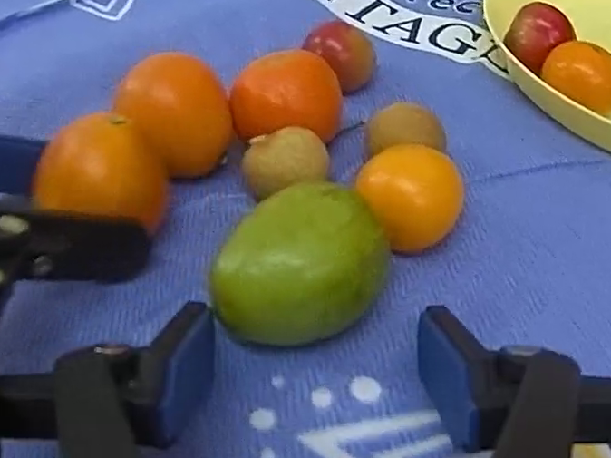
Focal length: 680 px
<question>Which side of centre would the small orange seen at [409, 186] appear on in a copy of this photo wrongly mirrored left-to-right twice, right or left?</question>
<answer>right</answer>
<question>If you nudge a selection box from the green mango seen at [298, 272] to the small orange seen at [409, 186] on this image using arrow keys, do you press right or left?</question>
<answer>right</answer>
